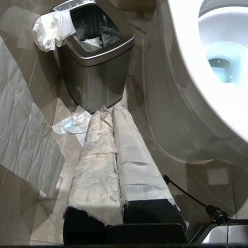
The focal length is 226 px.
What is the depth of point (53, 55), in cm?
74.1
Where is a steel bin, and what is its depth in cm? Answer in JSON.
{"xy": [96, 65], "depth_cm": 58.8}
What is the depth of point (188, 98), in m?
0.402
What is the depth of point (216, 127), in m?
0.363
